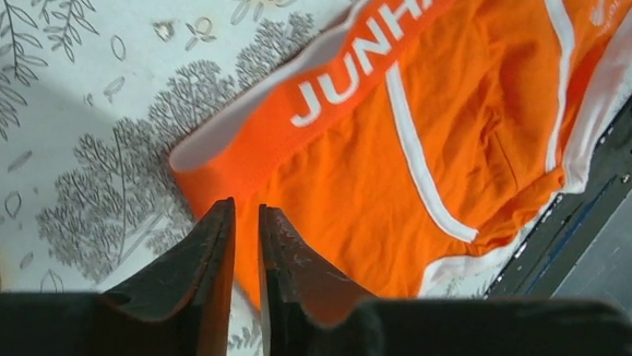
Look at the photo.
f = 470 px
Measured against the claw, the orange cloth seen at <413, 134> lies right.
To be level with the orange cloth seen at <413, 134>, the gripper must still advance 3 in.
